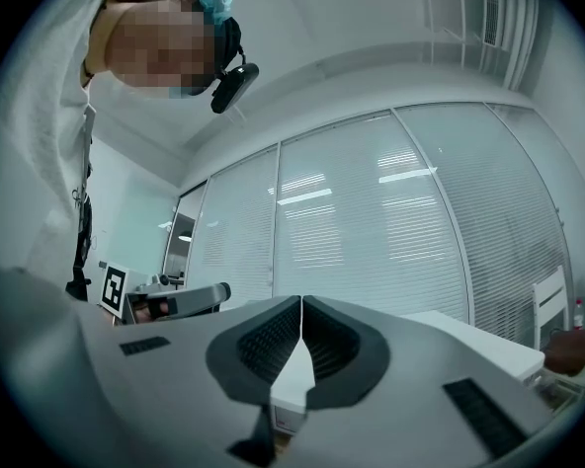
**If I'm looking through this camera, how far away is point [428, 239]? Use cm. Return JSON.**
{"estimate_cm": 61.8}

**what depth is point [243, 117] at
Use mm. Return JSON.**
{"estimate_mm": 1693}

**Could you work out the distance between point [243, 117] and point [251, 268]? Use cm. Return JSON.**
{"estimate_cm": 205.1}

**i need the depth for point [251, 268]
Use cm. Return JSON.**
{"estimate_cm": 106.5}

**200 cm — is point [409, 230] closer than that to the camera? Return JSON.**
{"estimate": true}

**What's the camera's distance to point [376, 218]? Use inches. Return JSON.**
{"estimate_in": 30.9}

